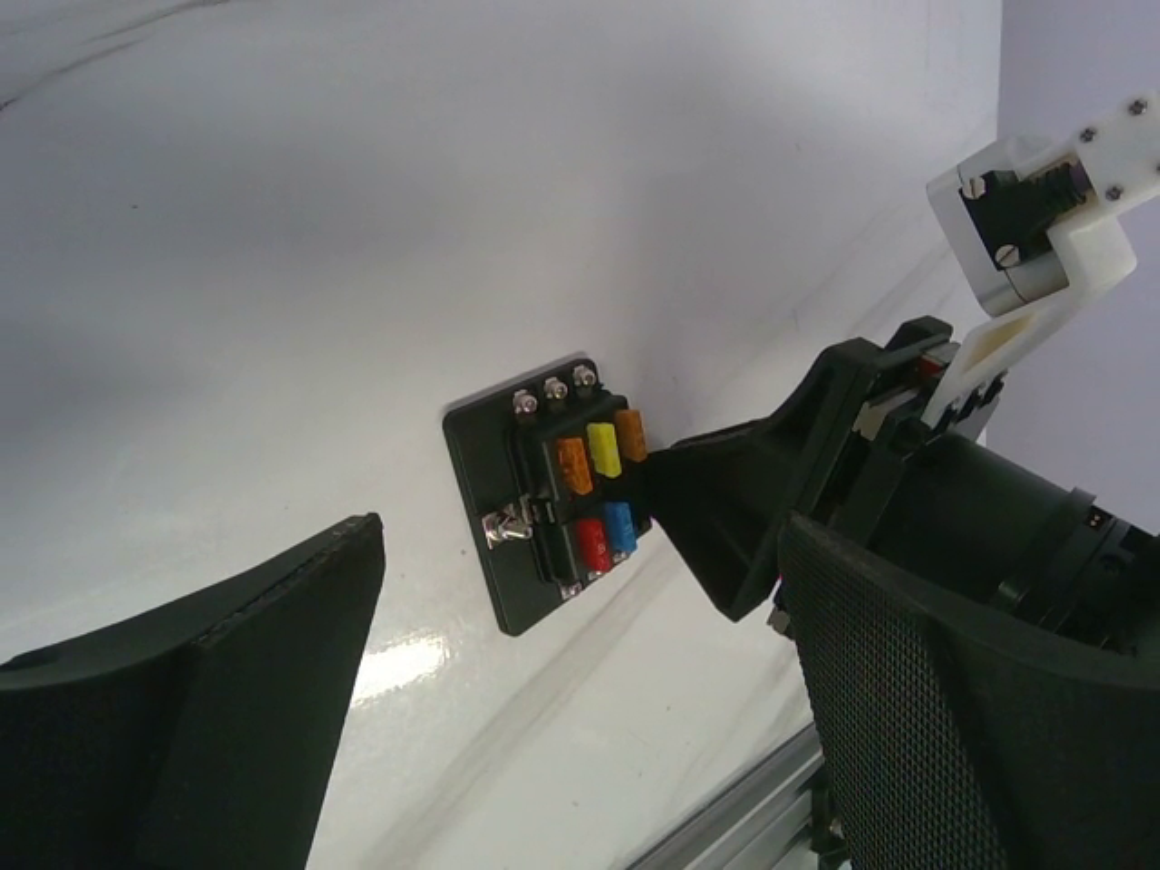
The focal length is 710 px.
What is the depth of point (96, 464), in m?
0.161
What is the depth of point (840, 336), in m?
0.420
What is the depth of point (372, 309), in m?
0.207
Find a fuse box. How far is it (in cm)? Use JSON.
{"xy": [550, 448], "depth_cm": 23.4}
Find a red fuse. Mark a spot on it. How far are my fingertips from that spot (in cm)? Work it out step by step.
Where the fingertips would meet: at (550, 523), depth: about 15.0 cm
Red fuse: at (589, 530), depth: about 24.0 cm
Ahead = object depth - fingertip depth = 24.0 - 15.0 = 9.0 cm
Right of the fingertips: about 0.9 cm
Down from the fingertips: about 1.3 cm
Straight-line distance = sqrt(ahead^2 + right^2 + down^2) = sqrt(9.0^2 + 0.9^2 + 1.3^2) = 9.1 cm
